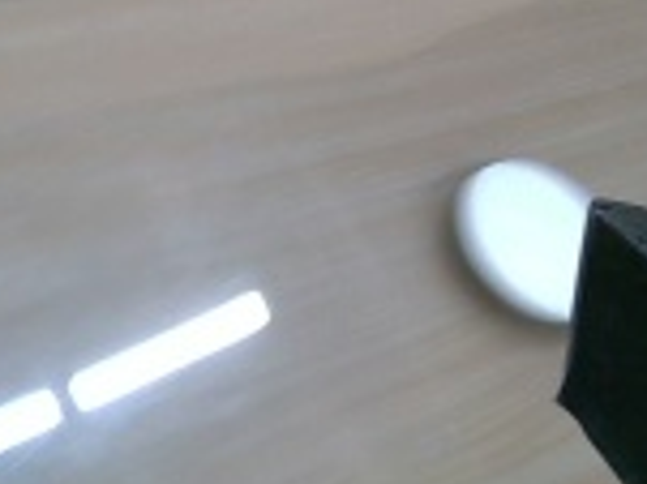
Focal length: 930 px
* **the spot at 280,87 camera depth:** 19.1 cm
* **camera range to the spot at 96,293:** 15.1 cm
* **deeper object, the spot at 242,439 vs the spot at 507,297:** The spot at 507,297
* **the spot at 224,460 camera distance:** 14.8 cm
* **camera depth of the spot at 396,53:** 21.0 cm
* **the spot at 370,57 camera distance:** 20.6 cm
